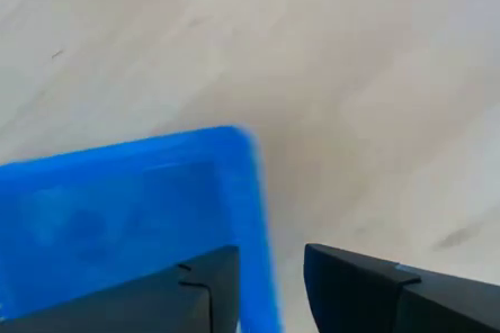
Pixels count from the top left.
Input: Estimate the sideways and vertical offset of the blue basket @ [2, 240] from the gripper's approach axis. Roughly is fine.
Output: Go 128 mm left and 26 mm down.
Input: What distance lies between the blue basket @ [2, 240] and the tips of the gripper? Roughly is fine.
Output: About 148 mm straight-line.
